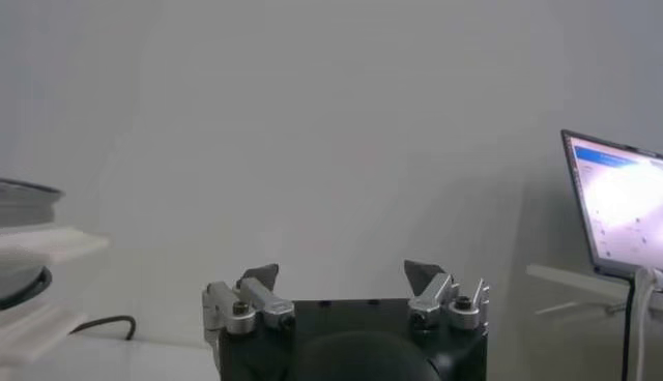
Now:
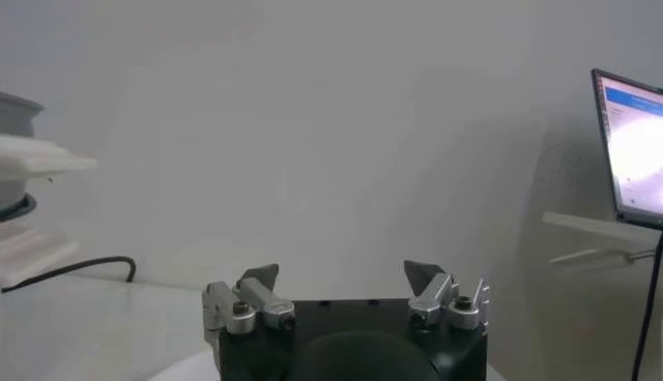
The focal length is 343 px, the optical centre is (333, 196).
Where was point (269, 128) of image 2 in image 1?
[266, 190]
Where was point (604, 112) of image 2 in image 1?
[575, 169]
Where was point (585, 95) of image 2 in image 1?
[557, 154]
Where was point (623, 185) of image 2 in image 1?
[598, 239]
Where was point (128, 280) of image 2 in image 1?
[128, 338]
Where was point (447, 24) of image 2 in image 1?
[426, 93]
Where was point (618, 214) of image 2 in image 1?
[595, 268]
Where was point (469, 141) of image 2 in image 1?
[454, 197]
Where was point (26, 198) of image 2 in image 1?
[43, 273]
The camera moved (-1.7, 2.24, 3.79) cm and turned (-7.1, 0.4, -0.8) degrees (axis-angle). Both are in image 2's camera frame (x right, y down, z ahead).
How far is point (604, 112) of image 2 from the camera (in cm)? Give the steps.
Same point in image 1: (575, 169)
Lens distortion: small
Without the rotation = (575, 169) rotated by (7.1, -0.4, 0.8) degrees = (576, 129)
Shift in x = 576 - 604 = -28 px
Pixels from centre = 576 - 333 = 243 px
Depth = (focal length · move right - pixels from centre · move ahead) / shift = (343 · (-1.7) - 243 · 3.79) / (-28) = (-583.1 - 920.97) / (-28) = -1504.07 / (-28) = 53.7 cm
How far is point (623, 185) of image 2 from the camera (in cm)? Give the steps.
Same point in image 1: (598, 239)
Lens distortion: small
Without the rotation = (598, 239) rotated by (7.1, -0.4, 0.8) degrees = (592, 200)
Shift in x = 592 - 623 = -31 px
Pixels from centre = 592 - 333 = 259 px
Depth = (focal length · move right - pixels from centre · move ahead) / shift = (343 · (-1.7) - 259 · 3.79) / (-31) = (-583.1 - 981.61) / (-31) = -1564.71 / (-31) = 50.5 cm
